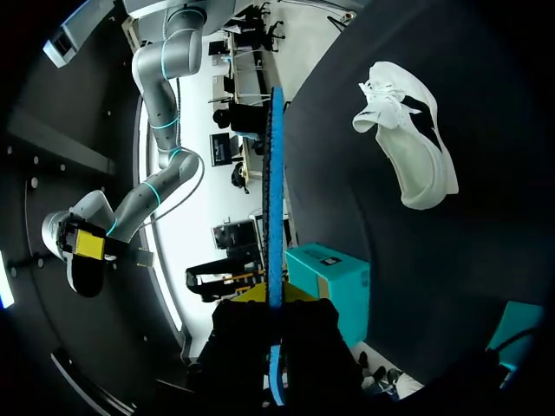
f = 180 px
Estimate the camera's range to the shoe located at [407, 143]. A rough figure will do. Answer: Its depth is about 0.21 metres.
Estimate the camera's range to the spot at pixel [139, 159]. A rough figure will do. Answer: Its depth is about 2.32 metres.
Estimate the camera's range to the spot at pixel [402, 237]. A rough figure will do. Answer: Its depth is about 0.33 metres.
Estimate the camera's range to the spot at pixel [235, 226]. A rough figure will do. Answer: Its depth is about 2.76 metres.
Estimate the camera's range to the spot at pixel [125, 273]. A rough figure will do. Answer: Its depth is about 2.22 metres.
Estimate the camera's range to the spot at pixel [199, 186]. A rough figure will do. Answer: Its depth is about 3.00 metres.
